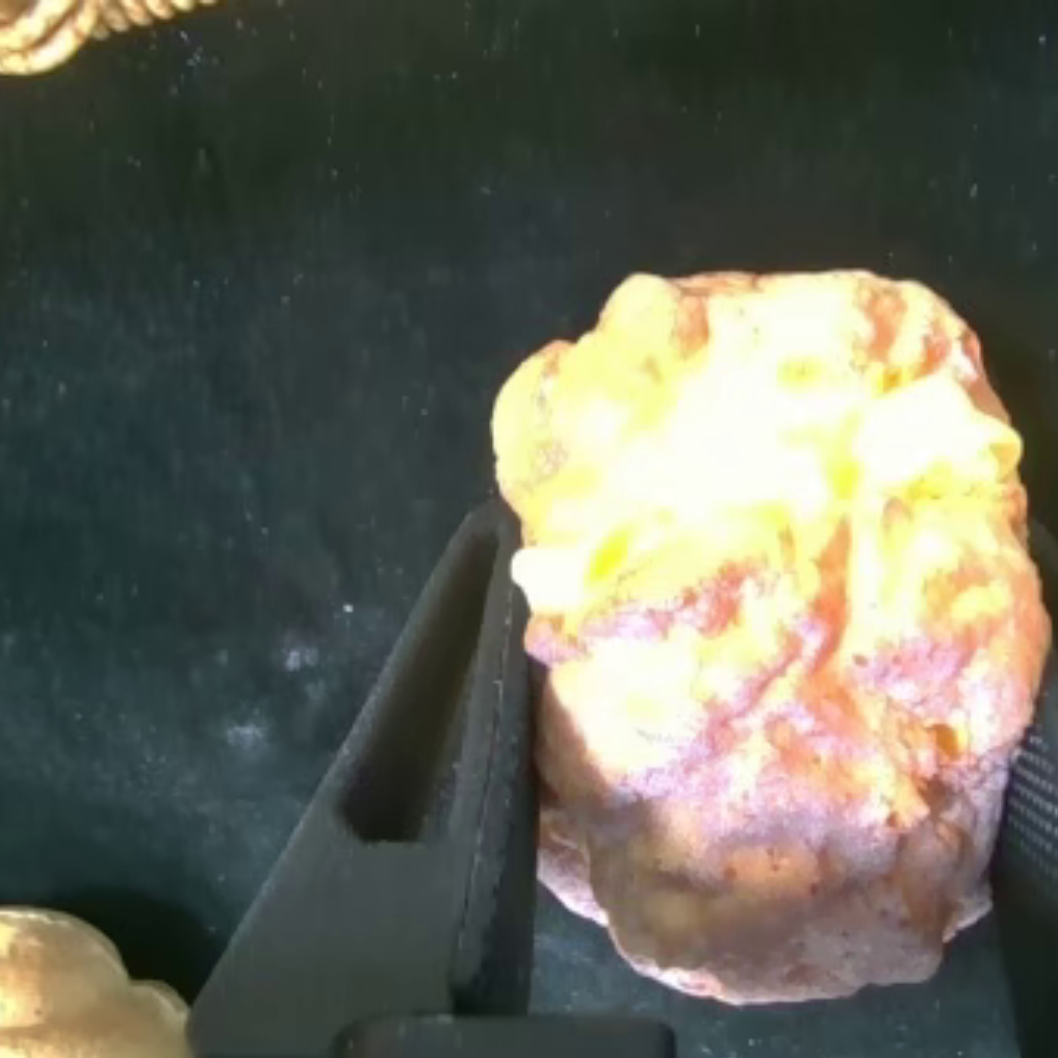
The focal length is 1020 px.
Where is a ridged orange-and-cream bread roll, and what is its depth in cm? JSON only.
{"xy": [756, 441], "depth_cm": 9.2}
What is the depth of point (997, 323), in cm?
12.1
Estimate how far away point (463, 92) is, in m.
0.118
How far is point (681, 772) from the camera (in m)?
0.090
